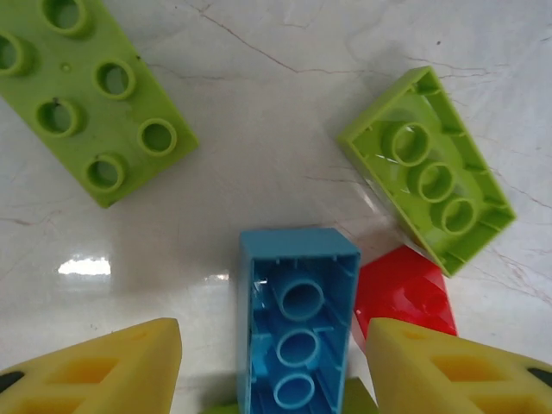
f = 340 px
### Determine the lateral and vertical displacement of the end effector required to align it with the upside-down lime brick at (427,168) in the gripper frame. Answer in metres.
Right: 0.048 metres, then up: 0.037 metres.

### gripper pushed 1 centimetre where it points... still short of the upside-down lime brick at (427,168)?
Yes.

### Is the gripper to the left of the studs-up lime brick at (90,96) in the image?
No.

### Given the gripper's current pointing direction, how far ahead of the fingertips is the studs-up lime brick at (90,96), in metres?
About 0.017 metres.

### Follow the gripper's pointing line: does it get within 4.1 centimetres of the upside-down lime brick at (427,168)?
No.

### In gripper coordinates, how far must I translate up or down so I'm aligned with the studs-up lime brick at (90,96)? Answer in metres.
Up: 0.061 metres.

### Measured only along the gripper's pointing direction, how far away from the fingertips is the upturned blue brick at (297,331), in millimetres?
About 5 millimetres.

